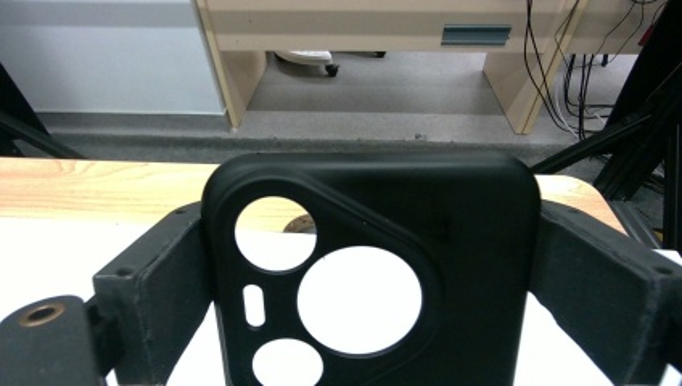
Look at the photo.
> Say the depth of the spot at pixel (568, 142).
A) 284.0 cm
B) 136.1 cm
B
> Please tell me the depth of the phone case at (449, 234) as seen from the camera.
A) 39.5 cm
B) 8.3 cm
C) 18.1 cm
B
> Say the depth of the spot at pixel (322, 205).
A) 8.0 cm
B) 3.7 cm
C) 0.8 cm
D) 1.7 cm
A
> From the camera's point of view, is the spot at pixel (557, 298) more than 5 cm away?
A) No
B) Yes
B
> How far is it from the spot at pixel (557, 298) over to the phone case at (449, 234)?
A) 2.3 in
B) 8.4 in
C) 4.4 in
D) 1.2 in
D
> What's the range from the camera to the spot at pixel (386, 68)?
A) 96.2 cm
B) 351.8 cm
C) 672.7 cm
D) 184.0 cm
D
